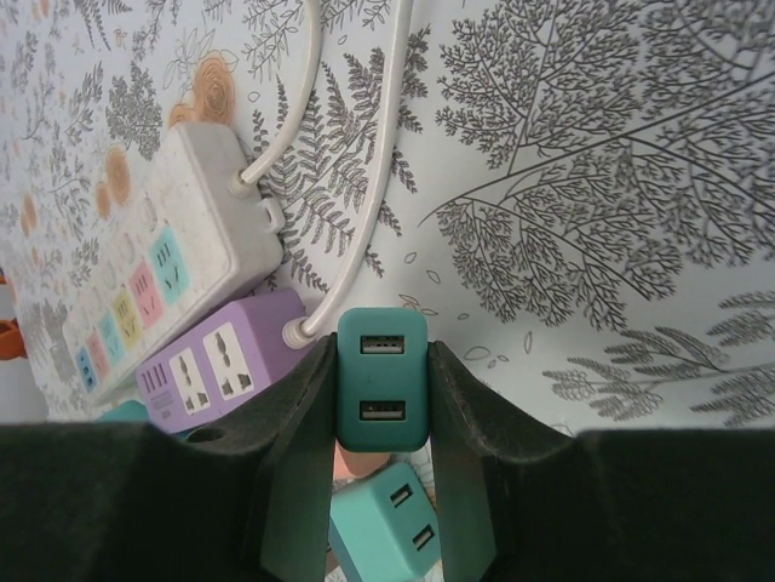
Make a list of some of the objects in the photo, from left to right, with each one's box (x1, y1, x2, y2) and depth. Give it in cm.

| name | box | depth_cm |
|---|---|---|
| white power strip | [63, 122, 285, 404] | 23.3 |
| purple power strip | [136, 289, 311, 433] | 23.0 |

